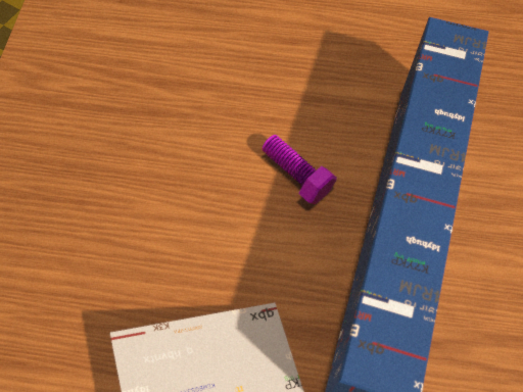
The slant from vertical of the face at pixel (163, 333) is 70°.
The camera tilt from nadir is 27°.
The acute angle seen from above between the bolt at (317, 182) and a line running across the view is 46°.
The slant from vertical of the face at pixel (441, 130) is 90°.
